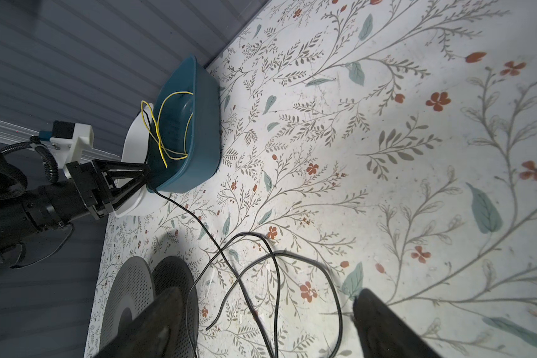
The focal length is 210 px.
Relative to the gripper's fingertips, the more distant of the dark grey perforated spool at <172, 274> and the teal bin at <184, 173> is the dark grey perforated spool.
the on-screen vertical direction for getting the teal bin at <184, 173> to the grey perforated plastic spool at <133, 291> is down
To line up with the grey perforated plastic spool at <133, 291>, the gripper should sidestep left.
